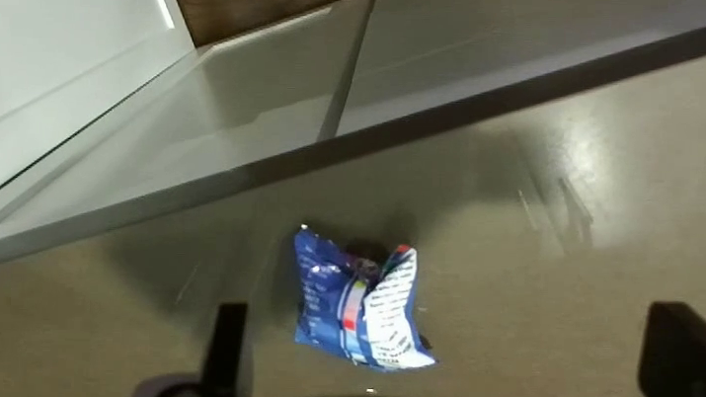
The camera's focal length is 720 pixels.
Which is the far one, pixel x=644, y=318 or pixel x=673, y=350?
pixel x=644, y=318

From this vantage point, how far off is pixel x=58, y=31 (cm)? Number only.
75

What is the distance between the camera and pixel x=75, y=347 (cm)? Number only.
34

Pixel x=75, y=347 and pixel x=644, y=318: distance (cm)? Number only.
26

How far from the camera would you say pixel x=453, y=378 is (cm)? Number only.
33

